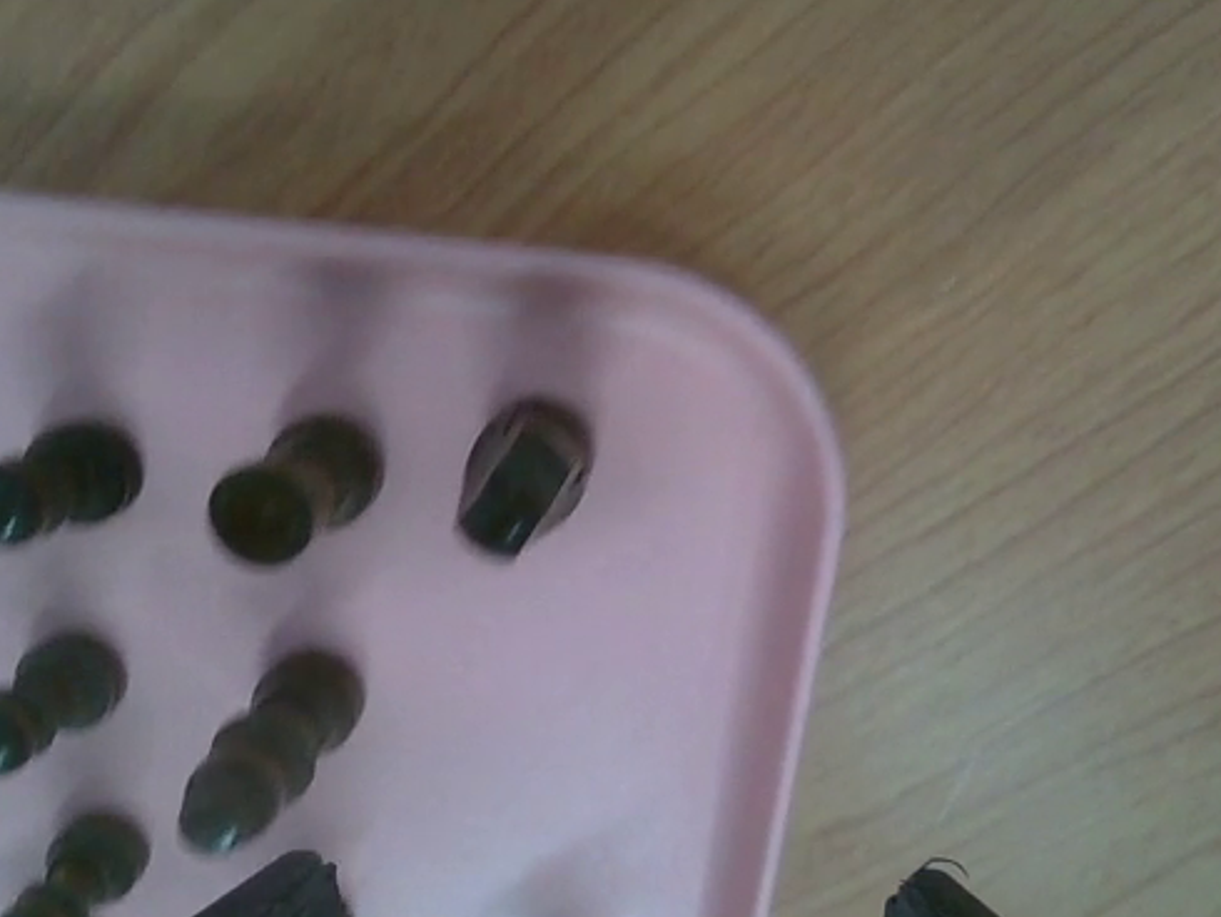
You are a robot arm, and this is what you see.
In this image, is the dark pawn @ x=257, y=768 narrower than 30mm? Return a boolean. true
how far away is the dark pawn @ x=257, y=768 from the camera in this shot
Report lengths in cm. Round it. ~13cm
